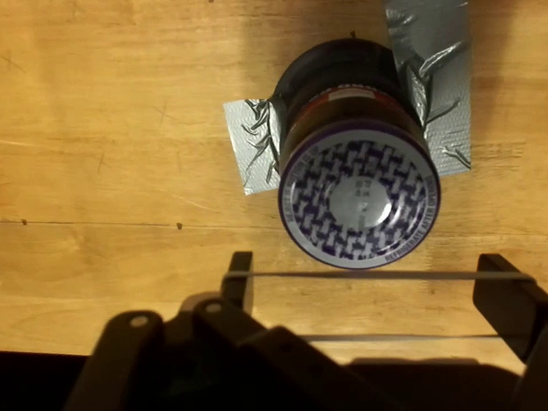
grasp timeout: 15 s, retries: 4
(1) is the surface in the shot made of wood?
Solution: Yes, it looks like wood.
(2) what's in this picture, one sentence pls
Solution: A jar with a purple and white patterned lid sits on a wooden surface with strips of silver tape beside it, and dark gripper parts show at the bottom.
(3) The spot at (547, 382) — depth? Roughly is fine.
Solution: ~78mm.
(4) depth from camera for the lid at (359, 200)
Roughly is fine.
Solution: ~170mm.
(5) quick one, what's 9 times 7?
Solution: 9 times 7 is 63.
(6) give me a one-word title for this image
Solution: Jar
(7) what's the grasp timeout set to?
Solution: 15 s
